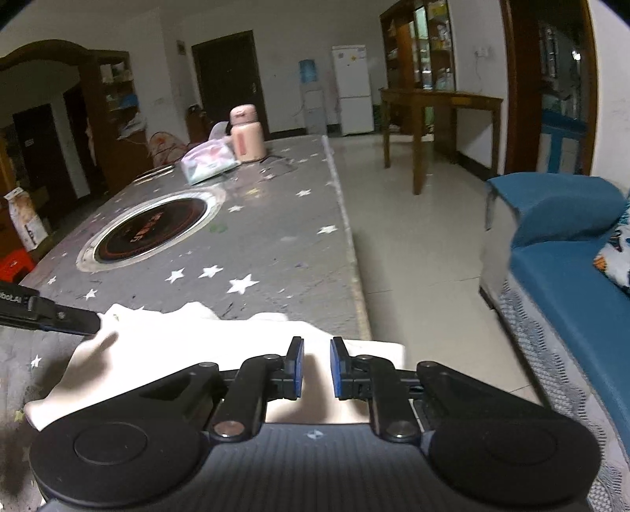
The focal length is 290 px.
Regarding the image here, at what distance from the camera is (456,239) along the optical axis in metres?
1.53

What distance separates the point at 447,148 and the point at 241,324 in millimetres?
3174

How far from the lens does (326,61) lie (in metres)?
3.70

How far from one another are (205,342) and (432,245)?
1503 millimetres

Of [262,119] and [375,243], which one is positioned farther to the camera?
[262,119]

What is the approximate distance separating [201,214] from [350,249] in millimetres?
288

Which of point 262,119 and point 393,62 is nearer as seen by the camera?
point 393,62

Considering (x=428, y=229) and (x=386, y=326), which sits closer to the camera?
(x=386, y=326)

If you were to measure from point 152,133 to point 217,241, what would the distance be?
13.943 ft

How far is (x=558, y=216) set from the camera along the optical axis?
2.292 ft

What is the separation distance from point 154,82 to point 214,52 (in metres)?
1.16

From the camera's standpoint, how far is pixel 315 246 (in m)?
0.32

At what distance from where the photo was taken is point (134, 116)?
311.2cm

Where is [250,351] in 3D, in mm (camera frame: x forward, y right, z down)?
(173, -40, 48)

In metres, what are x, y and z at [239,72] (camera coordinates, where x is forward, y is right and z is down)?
(3.758, -1.206, -3.177)

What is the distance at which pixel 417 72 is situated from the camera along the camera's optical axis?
3331 millimetres

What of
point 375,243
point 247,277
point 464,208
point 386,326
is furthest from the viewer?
point 464,208

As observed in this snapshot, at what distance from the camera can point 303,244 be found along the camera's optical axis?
0.33 meters

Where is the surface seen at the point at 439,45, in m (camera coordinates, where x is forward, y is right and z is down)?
(2.251, 1.356, -2.475)

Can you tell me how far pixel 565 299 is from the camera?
57.4 cm

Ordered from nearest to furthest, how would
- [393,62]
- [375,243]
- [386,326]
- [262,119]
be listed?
[386,326] < [375,243] < [393,62] < [262,119]

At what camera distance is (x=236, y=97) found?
13.071ft

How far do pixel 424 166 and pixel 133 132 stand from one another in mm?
3716
